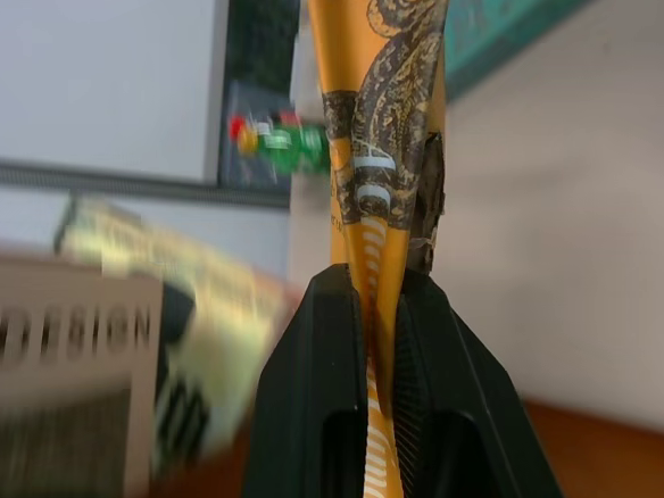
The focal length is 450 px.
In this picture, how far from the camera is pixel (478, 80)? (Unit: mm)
Roughly 395 millimetres.
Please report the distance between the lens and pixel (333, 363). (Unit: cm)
Its depth is about 6.3 centimetres.
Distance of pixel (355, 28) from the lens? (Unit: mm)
Close to 73 millimetres.
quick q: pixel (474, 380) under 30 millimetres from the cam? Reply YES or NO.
NO
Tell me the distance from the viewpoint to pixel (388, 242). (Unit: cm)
About 7.4 centimetres from the camera.
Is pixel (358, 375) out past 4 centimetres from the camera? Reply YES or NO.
YES
